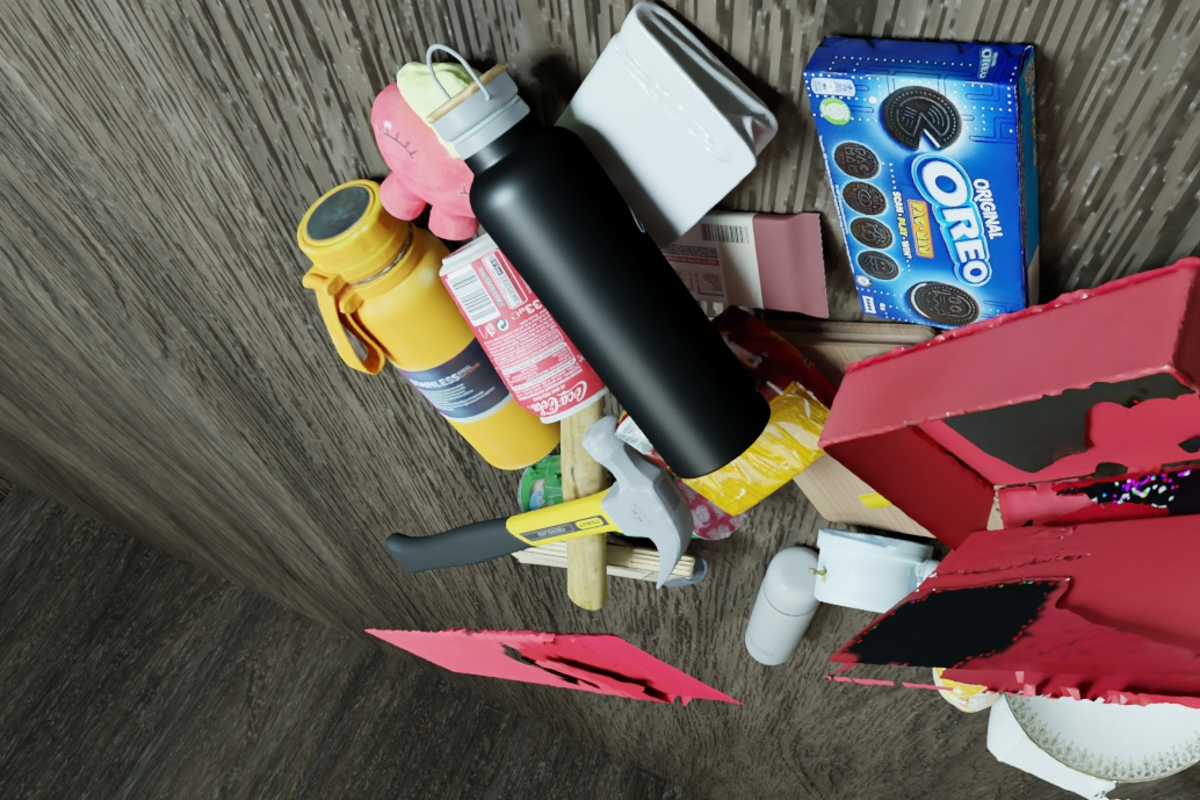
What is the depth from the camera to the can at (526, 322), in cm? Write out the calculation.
Opposite edges: (454, 252), (576, 412)
True size parallel to the image plane: about 11.3 cm
Size in pixels = sqrt((576 - 454)^2 + (412 - 252)^2) = 201 px
Focal length: about 1060 px
Distance = focal length * true size / size in pixels = 1060 * 11.3 / 201 = 59.6 cm
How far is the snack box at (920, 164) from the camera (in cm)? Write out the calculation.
Opposite edges: (920, 41), (920, 324)
True size parallel to the image plane: about 11.9 cm
Size in pixels = 324 - 41 = 283 px
Distance = focal length * true size / size in pixels = 1060 * 11.9 / 283 = 44.6 cm
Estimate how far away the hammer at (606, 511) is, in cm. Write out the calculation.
Opposite edges: (406, 571), (628, 447)
True size parallel to the image plane: about 18.7 cm
Size in pixels = sqrt((628 - 406)^2 + (571 - 447)^2) = 254 px
Distance = focal length * true size / size in pixels = 1060 * 18.7 / 254 = 78.0 cm
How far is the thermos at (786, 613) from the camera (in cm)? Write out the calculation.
Opposite edges: (808, 547), (763, 664)
True size parallel to the image plane: about 11.3 cm
Size in pixels = sqrt((808 - 763)^2 + (664 - 547)^2) = 125 px
Distance = focal length * true size / size in pixels = 1060 * 11.3 / 125 = 95.8 cm
